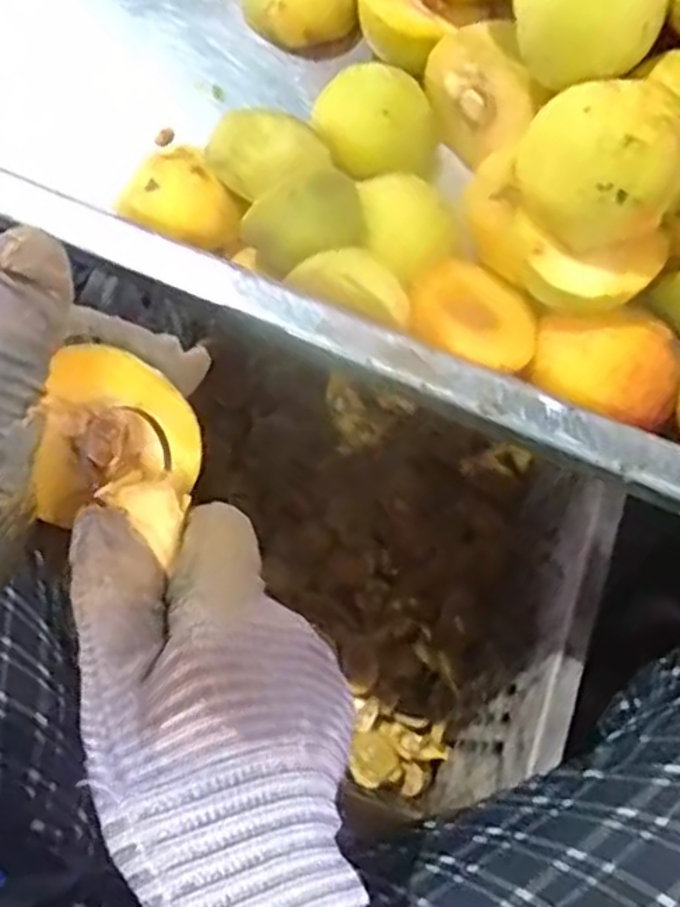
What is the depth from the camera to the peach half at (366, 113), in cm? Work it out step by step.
Edge pixels: (310, 121), (436, 122)
True size across the line of sight ≈ 6.3 cm
Size in the image = √((436 − 310)² + (122 − 121)²) = 126 px
Focal length ≈ 860 px
Distance = focal length × true size ÷ size in the image = 860 × 6.3 ÷ 126 = 43.0 cm
